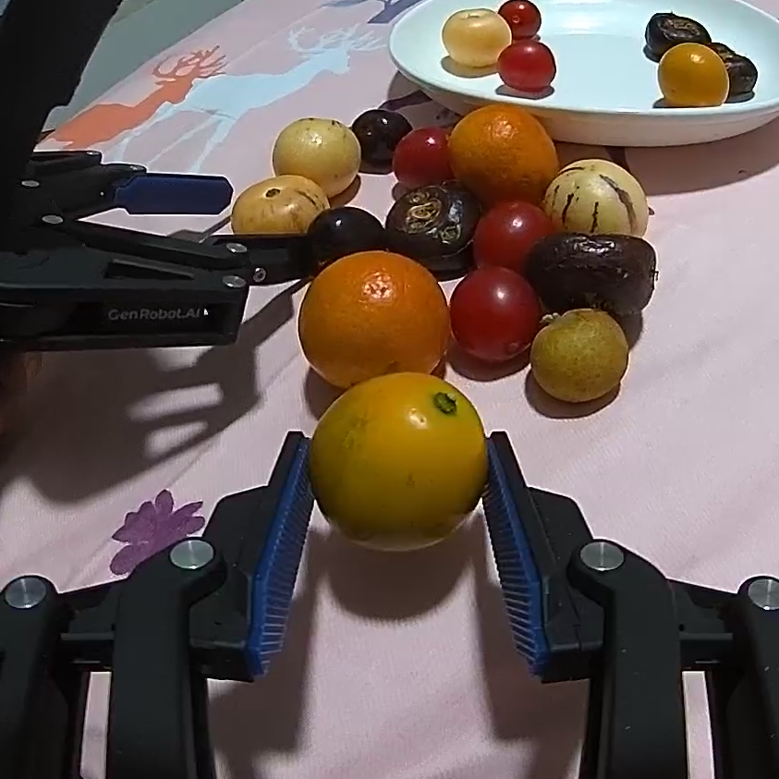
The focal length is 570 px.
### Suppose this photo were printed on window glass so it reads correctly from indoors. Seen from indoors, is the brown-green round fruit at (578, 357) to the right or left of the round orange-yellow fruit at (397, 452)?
Right

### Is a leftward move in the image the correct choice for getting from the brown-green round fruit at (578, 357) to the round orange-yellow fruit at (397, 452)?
Yes

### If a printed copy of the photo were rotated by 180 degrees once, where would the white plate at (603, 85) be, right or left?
Left

